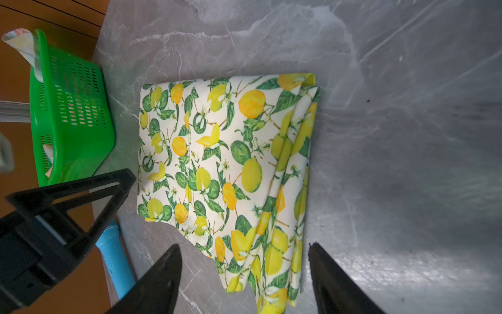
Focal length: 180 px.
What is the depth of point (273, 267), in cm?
13.8
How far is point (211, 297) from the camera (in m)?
0.226
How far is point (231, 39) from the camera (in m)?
0.179
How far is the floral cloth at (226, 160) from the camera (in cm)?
15.6
